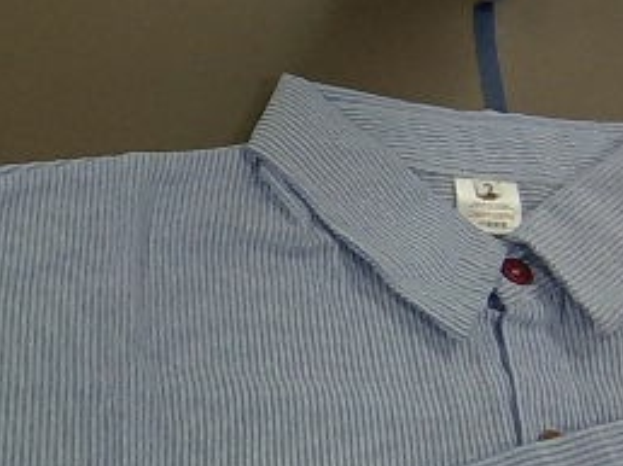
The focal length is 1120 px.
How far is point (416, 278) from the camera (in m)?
0.403
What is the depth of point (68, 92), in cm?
41.9
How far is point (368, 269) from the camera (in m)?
0.405
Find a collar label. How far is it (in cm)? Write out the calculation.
Position in the image: (484, 201)
Endpoints: (457, 206), (520, 206)
Span in the image = 520 − 457 = 63 px
Physical span ≈ 2.6 cm
Depth = focal length × physical span / span in the image = 1120 × 2.6 / 63 = 46.2 cm
